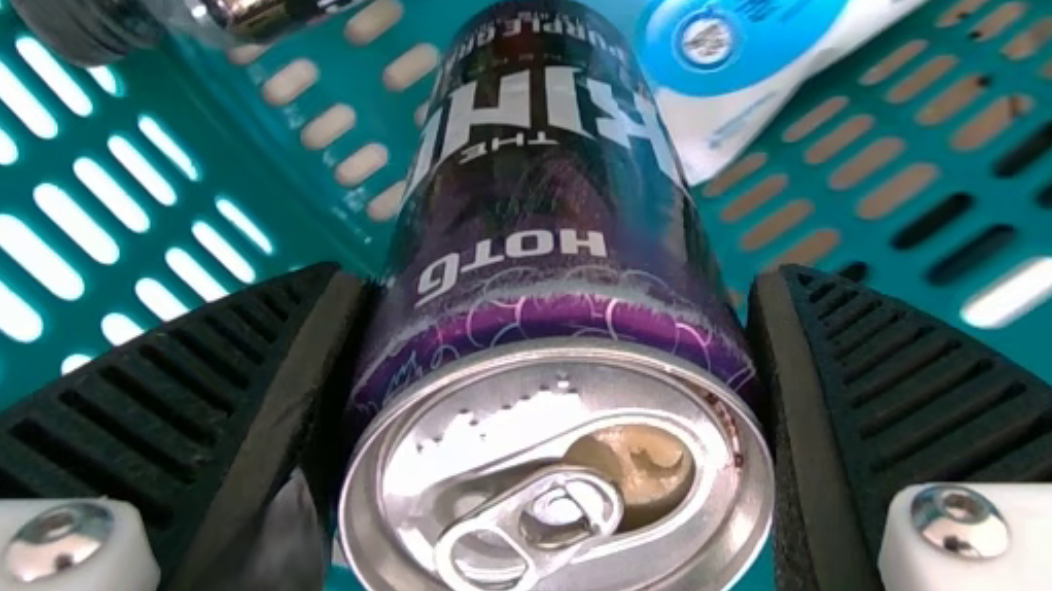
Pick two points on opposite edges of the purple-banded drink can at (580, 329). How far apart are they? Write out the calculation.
Actual size: about 4.8 cm
Edges: (375, 312), (744, 343)
Size in pixels = sqrt((744 - 375)^2 + (343 - 312)^2) = 370 px
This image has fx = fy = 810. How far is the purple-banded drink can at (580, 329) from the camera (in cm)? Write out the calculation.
Depth = focal length * actual size / size in pixels = 810 * 4.8 / 370 = 10.5 cm
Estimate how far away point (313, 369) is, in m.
0.10
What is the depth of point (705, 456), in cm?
10.1
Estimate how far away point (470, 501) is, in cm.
9.9
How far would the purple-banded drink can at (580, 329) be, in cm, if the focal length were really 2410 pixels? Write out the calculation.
Depth = focal length * actual size / size in pixels = 2410 * 4.8 / 370 = 31.3 cm
